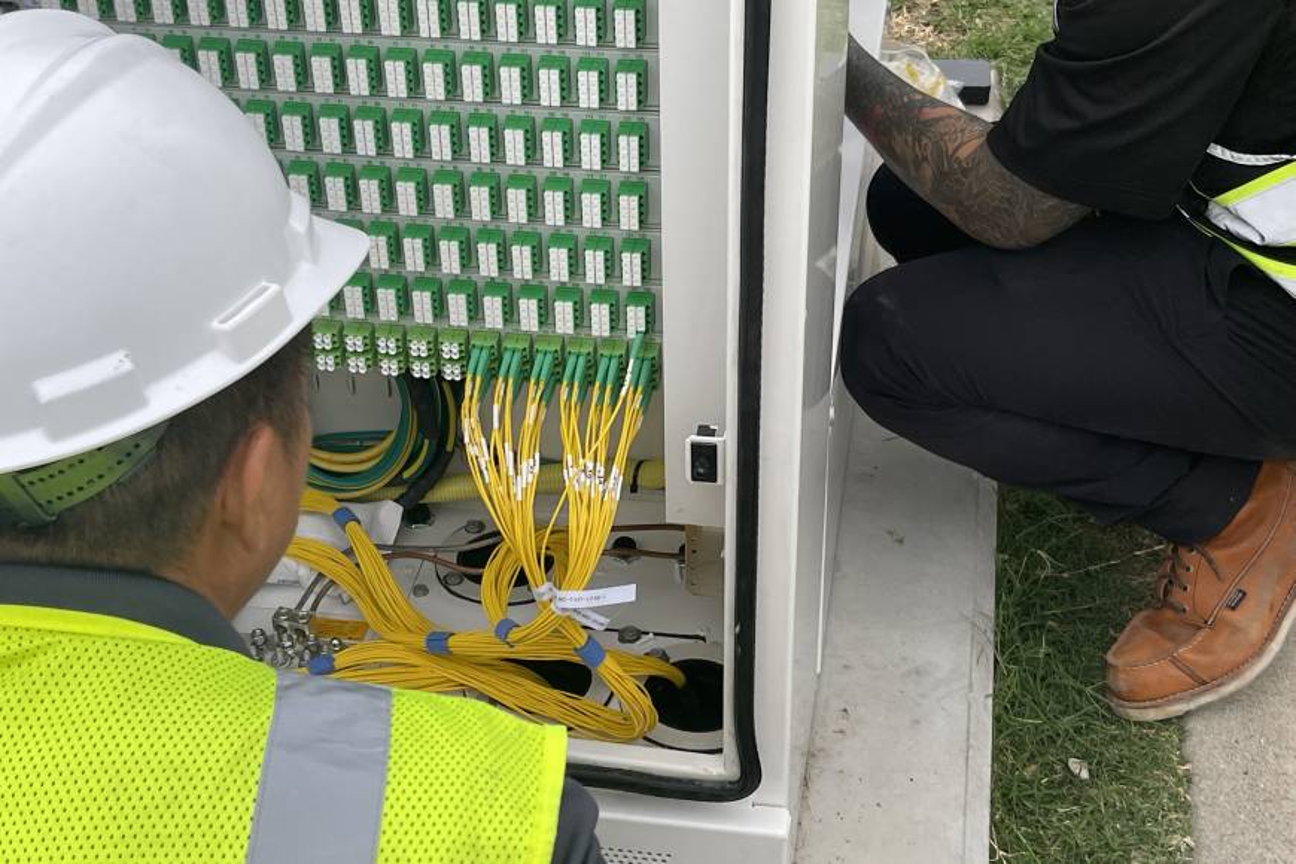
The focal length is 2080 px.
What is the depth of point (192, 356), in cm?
138.5
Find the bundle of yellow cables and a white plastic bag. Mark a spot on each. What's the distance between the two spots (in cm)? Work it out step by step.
Bundle of yellow cables: pixel (516, 550), depth ≈ 186.8 cm
White plastic bag: pixel (918, 70), depth ≈ 243.6 cm
Difference across the image ≈ 68.7 cm
Depth difference = 243.6 - 186.8 = 56.8 cm
Straight-line distance = √(difference across the image² + depth difference²) = √(68.7² + 56.8²) = 89.1 cm
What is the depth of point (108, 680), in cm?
130.0
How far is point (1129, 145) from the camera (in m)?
1.924
